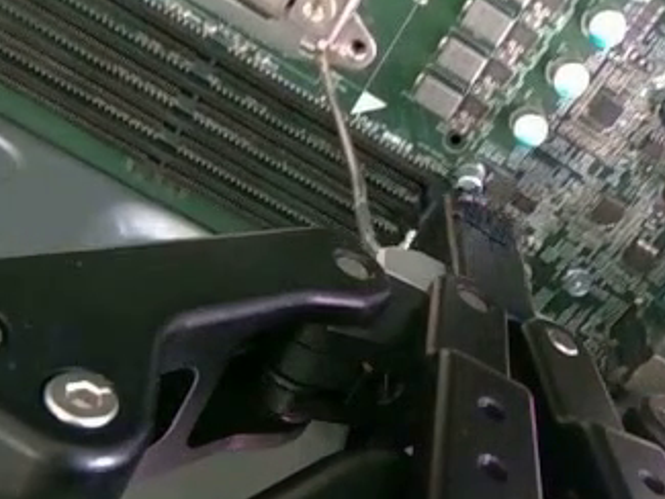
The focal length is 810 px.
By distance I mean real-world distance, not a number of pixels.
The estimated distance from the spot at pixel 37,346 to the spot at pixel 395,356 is 5.1 cm.
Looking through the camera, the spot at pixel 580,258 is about 21.2 cm away.
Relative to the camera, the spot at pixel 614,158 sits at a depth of 19.8 cm.
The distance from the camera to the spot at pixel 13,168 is 20.5 cm.
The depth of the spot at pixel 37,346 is 7.8 cm.
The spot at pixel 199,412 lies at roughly 10.3 cm from the camera.
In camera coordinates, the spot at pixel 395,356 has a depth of 11.3 cm.
